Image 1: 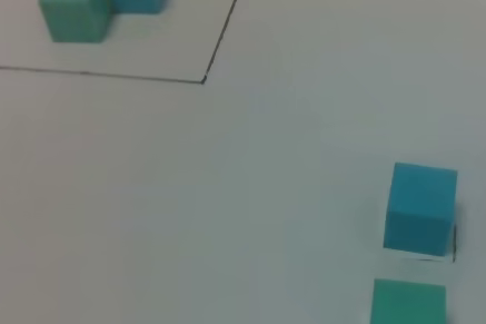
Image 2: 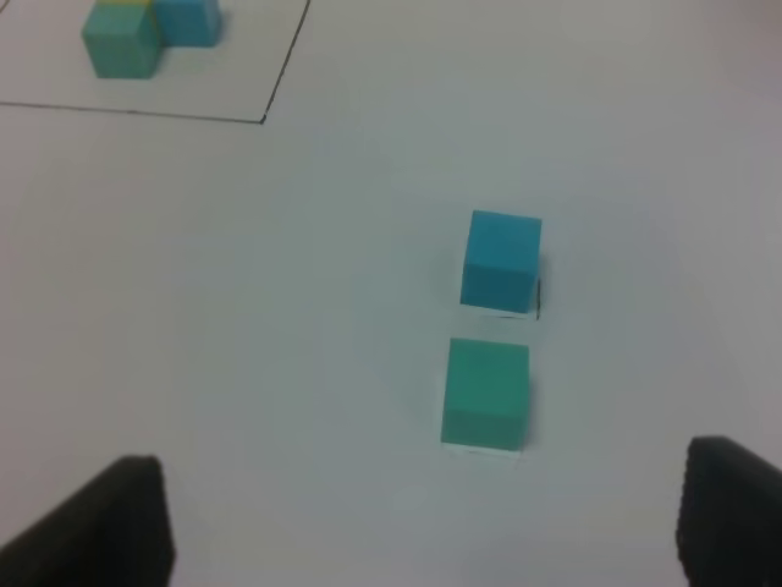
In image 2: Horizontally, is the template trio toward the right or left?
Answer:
Left.
